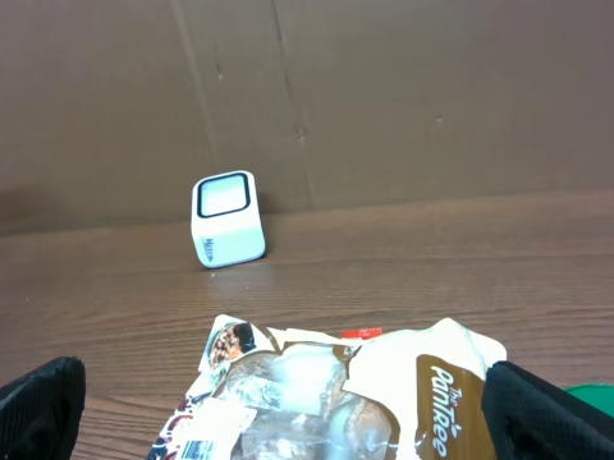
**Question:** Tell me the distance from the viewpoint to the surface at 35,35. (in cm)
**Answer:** around 63.0 cm

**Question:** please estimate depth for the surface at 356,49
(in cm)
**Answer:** around 53.5 cm

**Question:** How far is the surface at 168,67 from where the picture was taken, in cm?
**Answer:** around 60.3 cm

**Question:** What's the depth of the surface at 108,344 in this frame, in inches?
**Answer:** around 16.9 in

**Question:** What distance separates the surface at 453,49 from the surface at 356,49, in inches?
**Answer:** around 4.7 in

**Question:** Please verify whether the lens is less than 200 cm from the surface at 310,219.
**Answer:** yes

